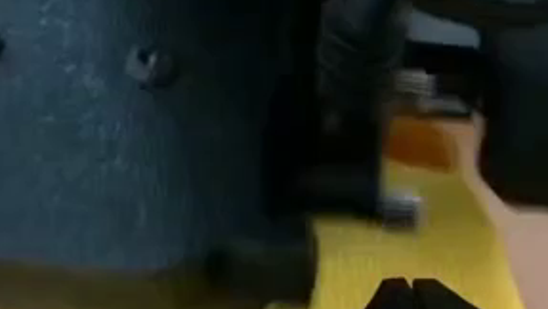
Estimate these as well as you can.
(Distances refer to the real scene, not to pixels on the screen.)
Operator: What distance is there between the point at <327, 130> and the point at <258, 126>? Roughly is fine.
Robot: 1 cm
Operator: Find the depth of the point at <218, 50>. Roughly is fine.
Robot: 8 cm
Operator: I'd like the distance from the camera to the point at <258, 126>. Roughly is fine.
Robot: 8 cm
